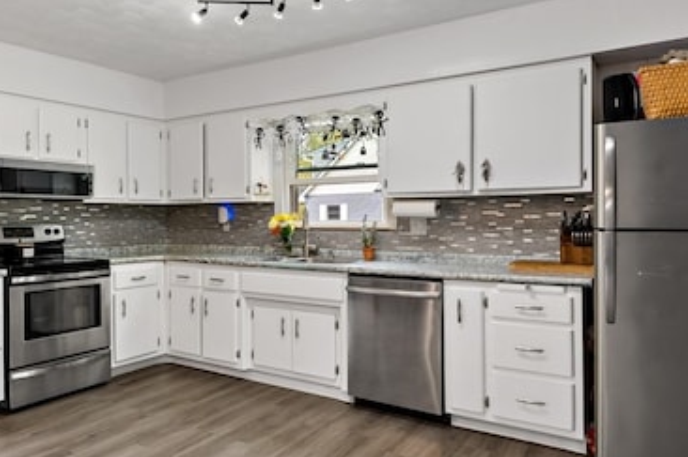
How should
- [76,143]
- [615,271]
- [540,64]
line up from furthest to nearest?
[76,143]
[540,64]
[615,271]

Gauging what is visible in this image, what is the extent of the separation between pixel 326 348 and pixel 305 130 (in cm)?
171

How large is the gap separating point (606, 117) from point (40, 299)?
3.54 meters

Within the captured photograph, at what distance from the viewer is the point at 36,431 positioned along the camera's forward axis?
3.17 m

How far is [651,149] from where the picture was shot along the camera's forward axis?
2850 mm

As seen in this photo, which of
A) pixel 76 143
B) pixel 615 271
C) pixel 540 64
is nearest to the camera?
pixel 615 271

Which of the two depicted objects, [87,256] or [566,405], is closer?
[566,405]

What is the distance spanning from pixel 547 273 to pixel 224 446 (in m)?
2.01

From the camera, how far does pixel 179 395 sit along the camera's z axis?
3934 millimetres

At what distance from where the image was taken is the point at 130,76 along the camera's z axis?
15.5ft

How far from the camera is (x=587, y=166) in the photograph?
11.5 feet

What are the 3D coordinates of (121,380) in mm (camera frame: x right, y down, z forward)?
(-1721, 1176, 4241)

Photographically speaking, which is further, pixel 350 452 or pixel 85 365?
pixel 85 365

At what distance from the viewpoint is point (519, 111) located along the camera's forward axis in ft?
12.0

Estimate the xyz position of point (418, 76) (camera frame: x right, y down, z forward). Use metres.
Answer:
(0.47, -1.00, 3.92)

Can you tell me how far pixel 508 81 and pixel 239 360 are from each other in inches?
105

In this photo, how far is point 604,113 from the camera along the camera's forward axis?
3.13m

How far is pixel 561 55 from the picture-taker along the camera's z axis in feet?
11.5

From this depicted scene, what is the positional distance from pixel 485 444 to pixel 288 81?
9.26 feet

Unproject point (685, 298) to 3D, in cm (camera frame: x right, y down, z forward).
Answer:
(148, 31, 280)

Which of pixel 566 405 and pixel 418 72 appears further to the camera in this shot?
pixel 418 72

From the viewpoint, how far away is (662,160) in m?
2.83

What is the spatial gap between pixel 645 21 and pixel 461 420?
241 centimetres
